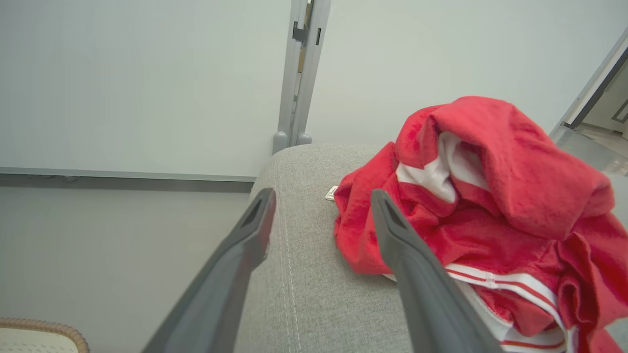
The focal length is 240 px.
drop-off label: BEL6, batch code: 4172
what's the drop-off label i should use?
the drop-off label is BEL6.
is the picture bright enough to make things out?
yes, it's brightly and evenly lit, though the gripper fingers up close look a bit blurry.
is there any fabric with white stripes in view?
yes, the crumpled red fabric has white stripes on it.
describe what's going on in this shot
a crumpled red and white garment is lying on a grey upholstered surface, with two dark gripper fingers reaching in from the bottom. behind it are pale panels with a metal post between them, and a smooth grey floor shows on the left.
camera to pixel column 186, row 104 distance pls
Estimated at 0.578 m.
